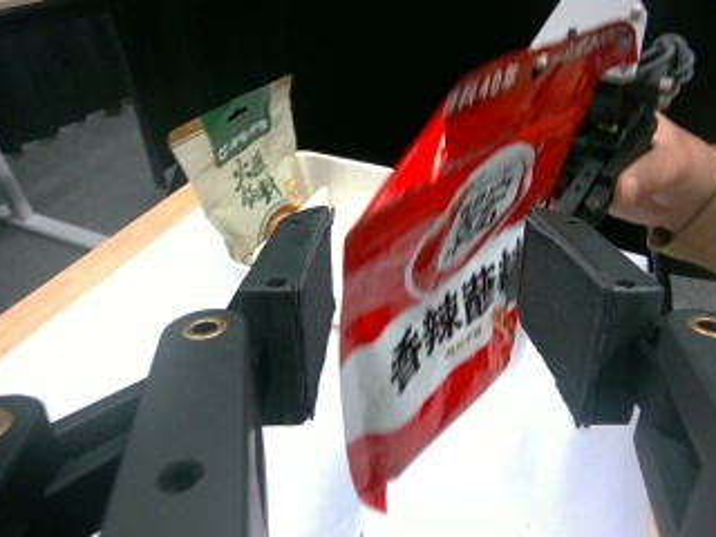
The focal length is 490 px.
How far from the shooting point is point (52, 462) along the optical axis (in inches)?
2.58

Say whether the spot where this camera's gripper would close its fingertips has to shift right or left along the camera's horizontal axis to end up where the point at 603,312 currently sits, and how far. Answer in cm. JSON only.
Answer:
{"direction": "right", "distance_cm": 2.7}

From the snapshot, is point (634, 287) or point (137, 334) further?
point (137, 334)

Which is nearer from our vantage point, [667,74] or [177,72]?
[667,74]

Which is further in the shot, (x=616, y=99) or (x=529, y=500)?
(x=529, y=500)

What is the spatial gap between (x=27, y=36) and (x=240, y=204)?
2147 millimetres

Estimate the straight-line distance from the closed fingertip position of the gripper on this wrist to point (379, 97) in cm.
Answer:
94.2

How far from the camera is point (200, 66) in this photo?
1.325 m

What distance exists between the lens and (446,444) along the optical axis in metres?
0.346

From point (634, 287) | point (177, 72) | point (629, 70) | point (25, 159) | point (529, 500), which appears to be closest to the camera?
point (634, 287)

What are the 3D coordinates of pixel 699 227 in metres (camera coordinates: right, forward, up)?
(0.233, 0.312, 0.028)

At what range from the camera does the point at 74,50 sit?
2176mm

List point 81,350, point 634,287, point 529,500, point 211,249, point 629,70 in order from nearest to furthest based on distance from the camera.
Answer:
point 634,287 → point 629,70 → point 529,500 → point 81,350 → point 211,249

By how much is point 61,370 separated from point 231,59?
1.087m

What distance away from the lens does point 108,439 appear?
0.072 meters

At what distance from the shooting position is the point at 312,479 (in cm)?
33.1

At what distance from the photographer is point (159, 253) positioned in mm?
533

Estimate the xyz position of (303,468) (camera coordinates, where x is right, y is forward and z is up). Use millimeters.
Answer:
(-37, 338, -138)

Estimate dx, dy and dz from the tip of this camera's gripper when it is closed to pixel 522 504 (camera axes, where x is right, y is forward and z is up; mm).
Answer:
(95, 203, -160)

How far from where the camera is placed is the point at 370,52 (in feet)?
3.110

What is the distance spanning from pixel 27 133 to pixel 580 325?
2.562m

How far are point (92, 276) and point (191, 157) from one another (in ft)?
0.735

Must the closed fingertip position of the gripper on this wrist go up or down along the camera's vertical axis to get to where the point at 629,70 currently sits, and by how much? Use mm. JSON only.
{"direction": "up", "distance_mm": 95}

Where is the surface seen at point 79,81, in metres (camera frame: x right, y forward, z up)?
(-1.230, 2.242, 0.829)

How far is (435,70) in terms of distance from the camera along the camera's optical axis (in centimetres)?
91.6

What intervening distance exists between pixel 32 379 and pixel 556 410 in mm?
415

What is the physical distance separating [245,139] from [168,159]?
1255 mm
